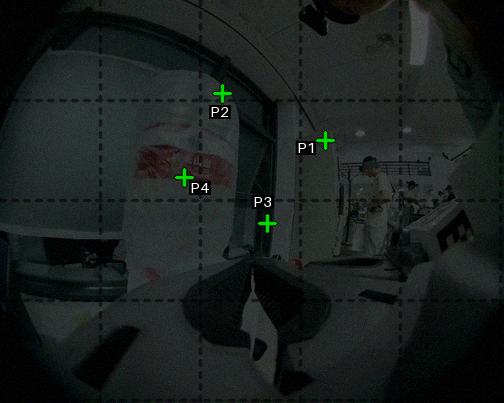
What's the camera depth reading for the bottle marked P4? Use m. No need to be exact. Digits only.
0.17
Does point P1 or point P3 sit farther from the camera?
point P3
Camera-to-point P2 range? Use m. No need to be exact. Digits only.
0.21
